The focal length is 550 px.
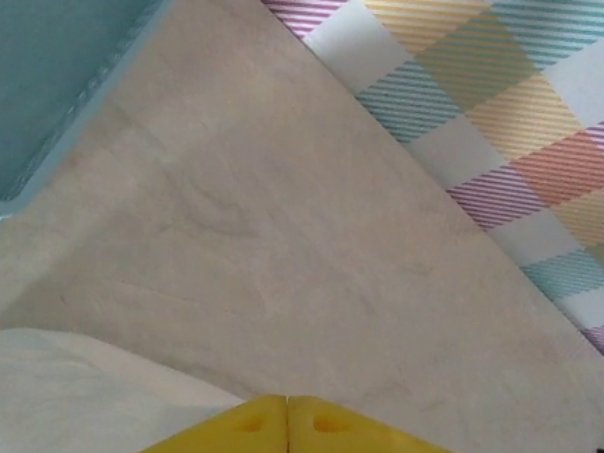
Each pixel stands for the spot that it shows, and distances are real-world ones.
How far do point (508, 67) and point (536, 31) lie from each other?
0.043 meters

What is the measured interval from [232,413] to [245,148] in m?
0.394

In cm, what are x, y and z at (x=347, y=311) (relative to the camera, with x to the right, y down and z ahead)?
(3.9, 7.4, 48.5)

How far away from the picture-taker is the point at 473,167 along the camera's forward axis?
64.7cm

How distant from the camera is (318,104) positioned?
55.3 cm

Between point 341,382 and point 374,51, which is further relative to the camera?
point 374,51

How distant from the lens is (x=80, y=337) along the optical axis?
301mm

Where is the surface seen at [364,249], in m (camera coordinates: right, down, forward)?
(0.059, 0.022, 0.529)

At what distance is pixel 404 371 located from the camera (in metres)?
0.511

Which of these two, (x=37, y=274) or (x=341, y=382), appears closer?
(x=37, y=274)

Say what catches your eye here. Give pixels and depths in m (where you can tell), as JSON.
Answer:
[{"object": "basket", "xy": [111, 49]}, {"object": "plaid wall", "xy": [516, 49], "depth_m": 0.525}, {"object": "bare table", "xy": [264, 231], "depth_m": 0.449}]

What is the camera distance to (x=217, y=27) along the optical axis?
0.488m

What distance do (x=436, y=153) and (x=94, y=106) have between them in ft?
1.479

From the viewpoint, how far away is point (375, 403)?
1.548 feet

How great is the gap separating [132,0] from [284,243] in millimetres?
228

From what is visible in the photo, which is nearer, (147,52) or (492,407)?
(147,52)

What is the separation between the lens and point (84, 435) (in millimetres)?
249

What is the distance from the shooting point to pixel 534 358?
2.258 feet
